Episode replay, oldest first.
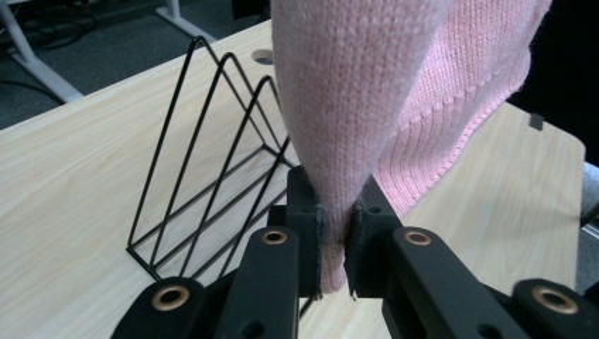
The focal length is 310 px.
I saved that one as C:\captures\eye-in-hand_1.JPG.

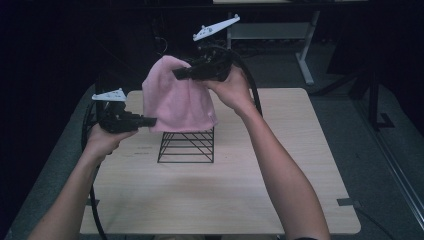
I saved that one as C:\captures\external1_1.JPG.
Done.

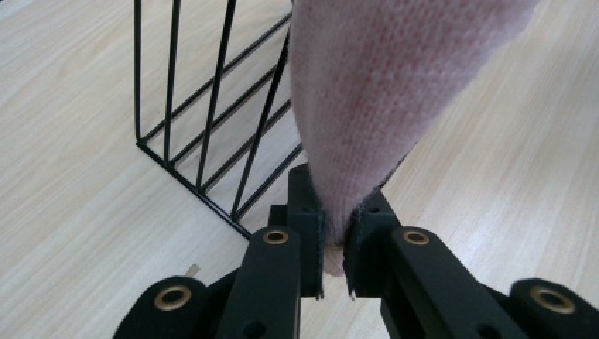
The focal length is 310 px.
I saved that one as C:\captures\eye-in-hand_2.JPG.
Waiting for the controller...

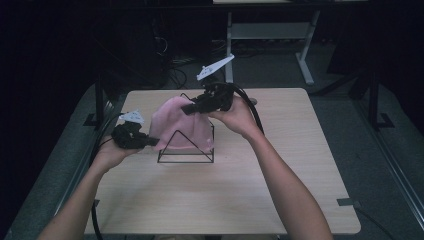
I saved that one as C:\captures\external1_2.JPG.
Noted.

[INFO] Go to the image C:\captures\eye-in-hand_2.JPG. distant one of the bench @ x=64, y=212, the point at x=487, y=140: The point at x=487, y=140.
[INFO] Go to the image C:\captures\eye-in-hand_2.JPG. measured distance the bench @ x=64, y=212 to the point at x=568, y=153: 15.2 inches.
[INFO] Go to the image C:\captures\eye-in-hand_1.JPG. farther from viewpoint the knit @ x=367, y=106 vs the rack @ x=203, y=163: The rack.
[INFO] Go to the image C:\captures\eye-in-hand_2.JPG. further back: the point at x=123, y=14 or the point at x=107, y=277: The point at x=123, y=14.
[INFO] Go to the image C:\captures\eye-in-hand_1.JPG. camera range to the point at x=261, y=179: 14.1 inches.
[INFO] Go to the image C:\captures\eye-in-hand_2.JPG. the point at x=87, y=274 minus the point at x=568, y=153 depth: -2.0 inches.
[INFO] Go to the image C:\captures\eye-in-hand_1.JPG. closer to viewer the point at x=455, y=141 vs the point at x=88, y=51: The point at x=455, y=141.
